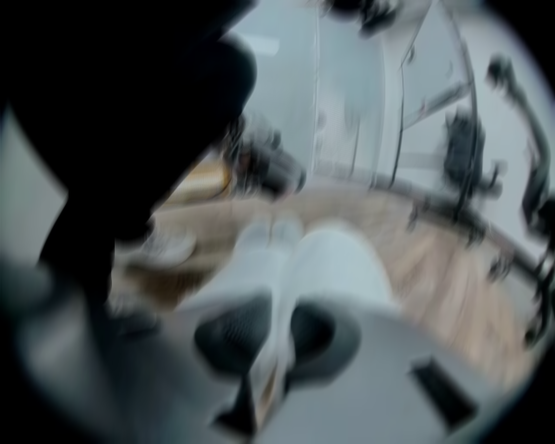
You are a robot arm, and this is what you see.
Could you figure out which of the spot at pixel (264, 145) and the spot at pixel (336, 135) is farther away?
The spot at pixel (336, 135)
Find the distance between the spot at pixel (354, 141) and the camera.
About 121.7cm
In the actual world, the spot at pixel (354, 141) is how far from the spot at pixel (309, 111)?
About 63.3cm
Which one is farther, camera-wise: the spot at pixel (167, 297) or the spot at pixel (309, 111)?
The spot at pixel (309, 111)
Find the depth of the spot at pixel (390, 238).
About 40.3cm
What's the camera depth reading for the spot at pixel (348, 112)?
About 103.3cm
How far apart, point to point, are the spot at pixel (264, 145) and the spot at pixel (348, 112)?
About 148.2cm
